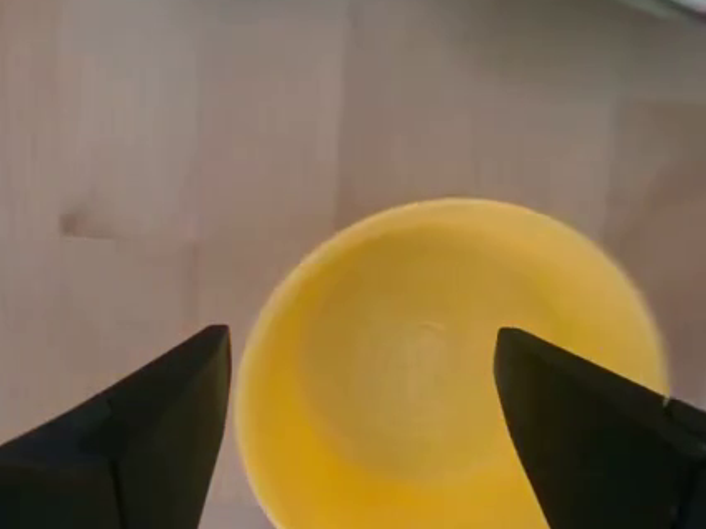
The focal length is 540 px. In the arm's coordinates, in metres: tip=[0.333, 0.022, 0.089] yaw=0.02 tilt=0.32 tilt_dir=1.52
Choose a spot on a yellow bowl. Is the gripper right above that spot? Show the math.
Yellow bowl: at (446, 373)
Where the gripper would land: (337, 325)
Offset right in the picture ≈ 0.038 m
Offset up in the picture ≈ -0.018 m
Picture right, in the arm's axes = (cos(yaw), sin(yaw)) = (cos(0.02), sin(0.02)) = (1.000, 0.020)
Picture up, in the arm's axes = (-sin(yaw), cos(yaw)) = (-0.020, 1.000)
Move = offset right × picture right + offset up × picture up = 0.038 × (1.000, 0.020) + (-0.018) × (-0.020, 1.000) = (0.038, -0.017) m
New position = tip + move = (0.333, 0.022) + (0.038, -0.017) = (0.371, 0.005) m
Distance to move = √(0.038² + (-0.017)²) = 0.042 m
Lined up (within 0.02 m)? 0.042 ≥ 0.02, so no
